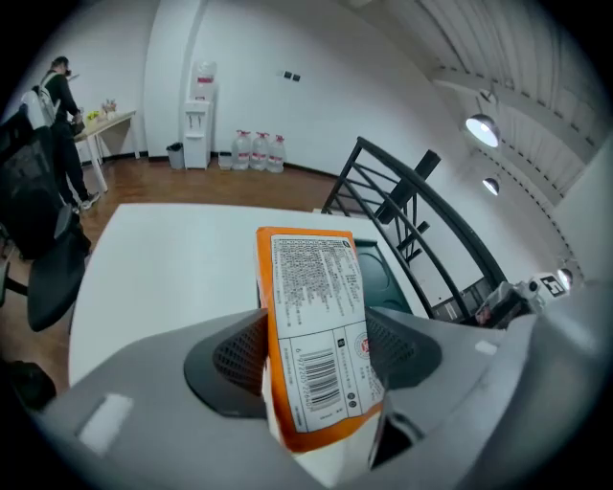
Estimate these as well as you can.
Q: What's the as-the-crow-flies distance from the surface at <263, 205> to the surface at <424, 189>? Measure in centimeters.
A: Approximately 139.8 cm
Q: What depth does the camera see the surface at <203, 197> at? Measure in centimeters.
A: Approximately 123.6 cm
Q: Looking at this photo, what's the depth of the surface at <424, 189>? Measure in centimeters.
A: Approximately 61.4 cm
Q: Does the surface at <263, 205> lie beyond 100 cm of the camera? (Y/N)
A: Y
